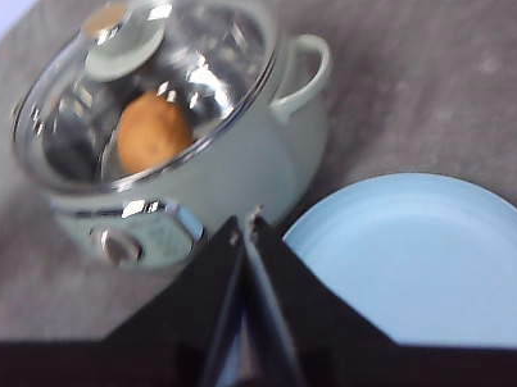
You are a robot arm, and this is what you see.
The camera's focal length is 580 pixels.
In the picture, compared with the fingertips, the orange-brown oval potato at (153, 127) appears higher.
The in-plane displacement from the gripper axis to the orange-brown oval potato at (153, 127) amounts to 7.5 centimetres to the left and 10.5 centimetres down.
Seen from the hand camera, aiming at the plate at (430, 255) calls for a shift down.
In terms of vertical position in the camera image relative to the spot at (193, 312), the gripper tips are further up.
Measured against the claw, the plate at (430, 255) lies right.
